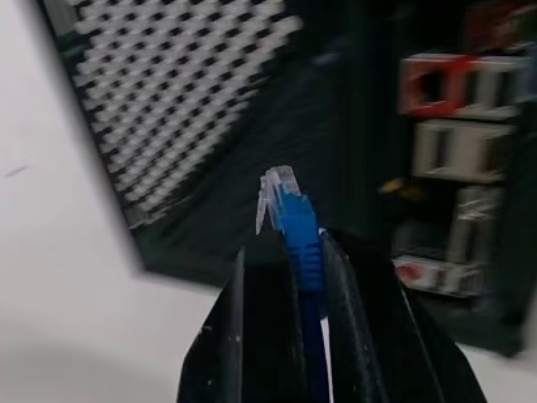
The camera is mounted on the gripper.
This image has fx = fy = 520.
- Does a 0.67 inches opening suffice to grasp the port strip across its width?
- no
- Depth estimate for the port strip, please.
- 6.4 inches
